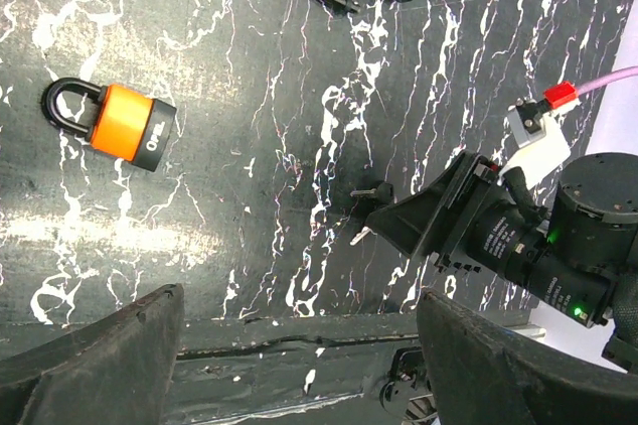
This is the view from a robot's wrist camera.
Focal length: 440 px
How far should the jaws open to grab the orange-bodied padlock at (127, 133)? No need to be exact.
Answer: Around 4 cm.
